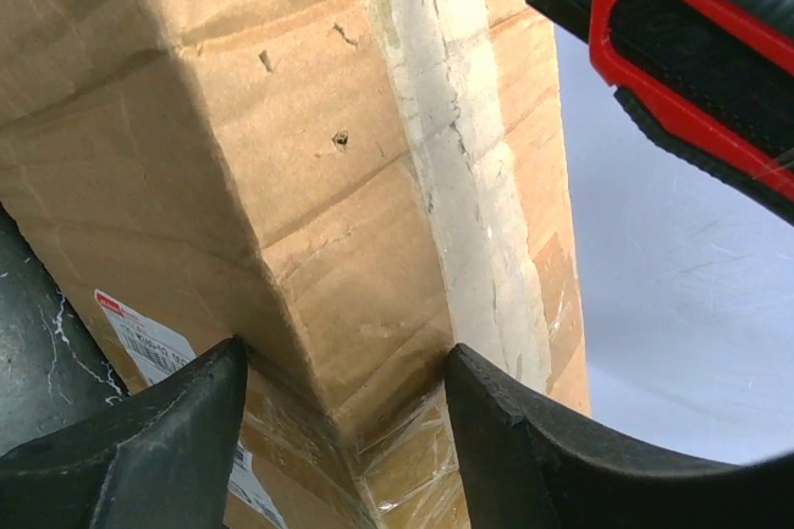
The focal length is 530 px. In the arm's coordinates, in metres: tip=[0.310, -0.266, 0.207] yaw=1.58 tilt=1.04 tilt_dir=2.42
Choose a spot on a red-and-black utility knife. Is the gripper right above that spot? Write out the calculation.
Red-and-black utility knife: at (740, 72)
Going straight down, the gripper lands at: (343, 354)
Offset right in the picture ≈ 0.005 m
Offset up in the picture ≈ 0.065 m
Picture right, in the arm's axes = (cos(yaw), sin(yaw)) = (cos(1.58), sin(1.58)) = (-0.009, 1.000)
Picture up, in the arm's axes = (-sin(yaw), cos(yaw)) = (-1.000, -0.009)
Move = offset right × picture right + offset up × picture up = 0.005 × (-0.009, 1.000) + 0.065 × (-1.000, -0.009) = (-0.065, 0.004) m
Target = tip + move = (0.310, -0.266) + (-0.065, 0.004) = (0.245, -0.262) m
Length of the move = √((-0.065)² + 0.004²) = 0.065 m
Lined up (within 0.02 m)? 0.065 ≥ 0.02, so no
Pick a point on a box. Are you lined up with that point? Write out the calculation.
Box: at (269, 161)
Going straight down, the gripper lands at: (343, 354)
Offset right in the picture ≈ -0.043 m
Offset up in the picture ≈ 0.050 m
Picture right, in the arm's axes = (cos(yaw), sin(yaw)) = (cos(1.58), sin(1.58)) = (-0.009, 1.000)
Picture up, in the arm's axes = (-sin(yaw), cos(yaw)) = (-1.000, -0.009)
Move = offset right × picture right + offset up × picture up = -0.043 × (-0.009, 1.000) + 0.050 × (-1.000, -0.009) = (-0.050, -0.043) m
Target = tip + move = (0.310, -0.266) + (-0.050, -0.043) = (0.260, -0.309) m
Length of the move = √((-0.050)² + (-0.043)²) = 0.066 m
Lined up (within 0.02 m)? 0.066 ≥ 0.02, so no
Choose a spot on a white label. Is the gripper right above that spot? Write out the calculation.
White label: at (244, 485)
Going straight down, the gripper lands at: (343, 354)
Offset right in the picture ≈ 0.006 m (measured parallel to the ground, though from here the point appears left of the landing spot)
Offset up in the picture ≈ -0.066 m
Picture right, in the arm's axes = (cos(yaw), sin(yaw)) = (cos(1.58), sin(1.58)) = (-0.009, 1.000)
Picture up, in the arm's axes = (-sin(yaw), cos(yaw)) = (-1.000, -0.009)
Move = offset right × picture right + offset up × picture up = 0.006 × (-0.009, 1.000) + (-0.066) × (-1.000, -0.009) = (0.066, 0.007) m
Target = tip + move = (0.310, -0.266) + (0.066, 0.007) = (0.376, -0.259) m
Length of the move = √(0.066² + 0.007²) = 0.066 m
Lined up (within 0.02 m)? 0.066 ≥ 0.02, so no
